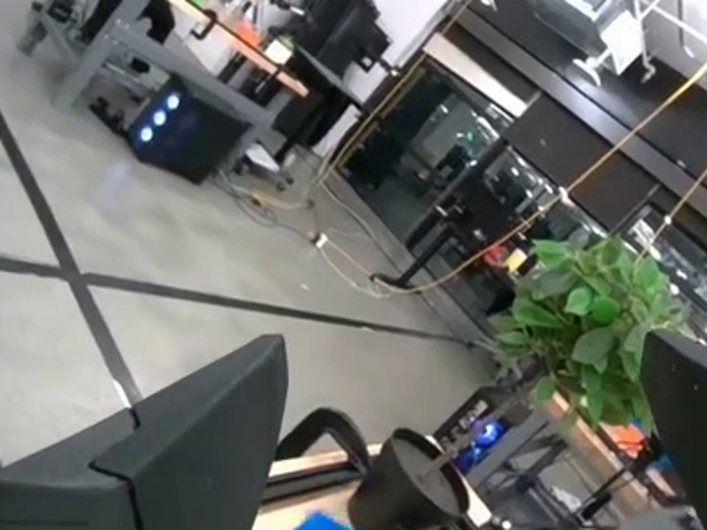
Say whether pixel (47,229) sits closer to the lens than pixel (695,222) does.
[A] No
[B] Yes
B
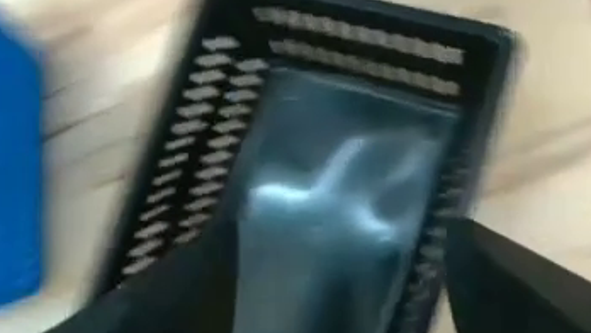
Say whether pixel (90,104) sits closer to the lens than pixel (194,145) does.
[A] Yes
[B] No
B
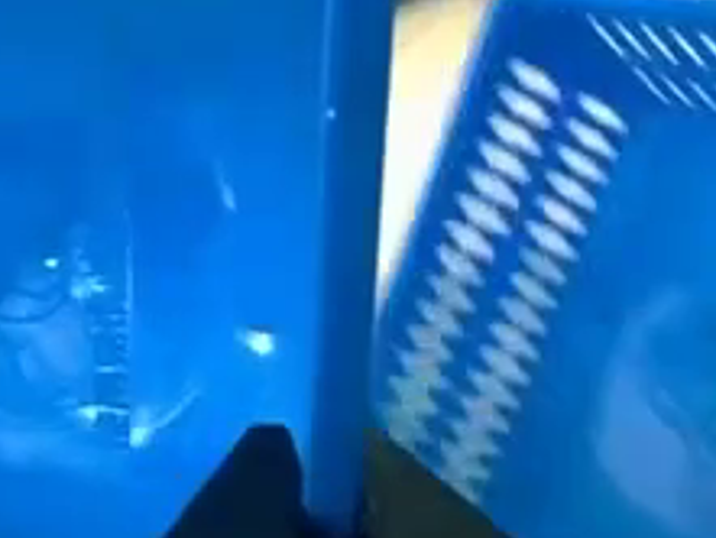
Say whether pixel (270,380) sits closer to the lens than pixel (578,286) does.
[A] Yes
[B] No
A
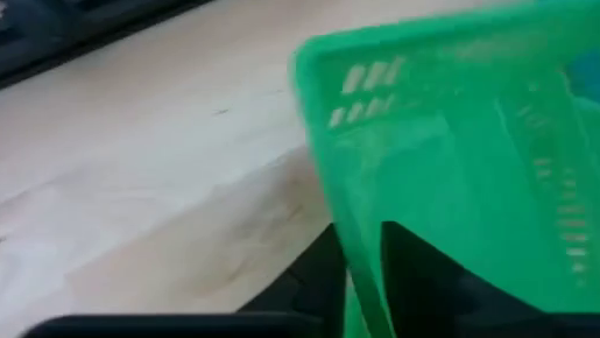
Say whether pixel (315,21) sits closer to the lens than pixel (332,255) does.
[A] No
[B] Yes
A
